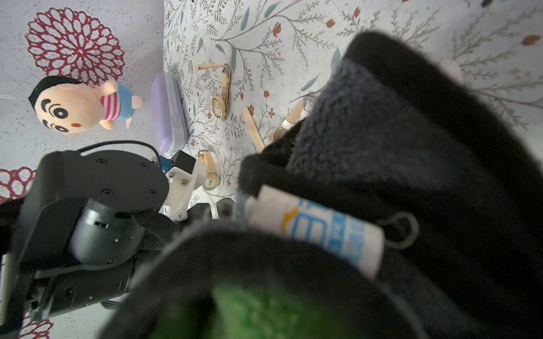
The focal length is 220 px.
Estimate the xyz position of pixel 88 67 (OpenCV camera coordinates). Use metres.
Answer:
(-0.448, -0.234, 0.536)

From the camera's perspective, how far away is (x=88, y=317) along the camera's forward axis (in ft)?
2.116

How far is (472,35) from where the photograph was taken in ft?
0.440

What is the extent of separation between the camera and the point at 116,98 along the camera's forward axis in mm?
502

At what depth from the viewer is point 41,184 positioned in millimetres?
141

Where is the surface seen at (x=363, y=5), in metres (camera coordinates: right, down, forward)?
(0.083, -0.138, 0.183)

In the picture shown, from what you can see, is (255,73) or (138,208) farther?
(255,73)

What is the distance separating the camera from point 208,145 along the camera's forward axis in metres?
0.423

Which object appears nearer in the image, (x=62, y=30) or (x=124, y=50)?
(x=62, y=30)

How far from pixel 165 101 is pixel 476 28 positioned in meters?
0.505

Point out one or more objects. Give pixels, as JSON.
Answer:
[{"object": "cloth", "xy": [408, 156]}, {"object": "smooth white label", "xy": [318, 233]}]

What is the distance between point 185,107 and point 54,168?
0.374m

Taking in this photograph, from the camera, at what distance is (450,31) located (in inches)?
5.59

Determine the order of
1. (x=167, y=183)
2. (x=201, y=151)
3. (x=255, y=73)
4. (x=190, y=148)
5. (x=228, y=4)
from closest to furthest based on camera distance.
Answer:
1. (x=167, y=183)
2. (x=255, y=73)
3. (x=228, y=4)
4. (x=201, y=151)
5. (x=190, y=148)

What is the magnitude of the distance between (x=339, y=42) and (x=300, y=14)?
0.218 feet

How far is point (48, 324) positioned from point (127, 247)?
68.9 centimetres

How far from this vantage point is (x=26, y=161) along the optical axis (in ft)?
1.645

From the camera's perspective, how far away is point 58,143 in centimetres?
52.9
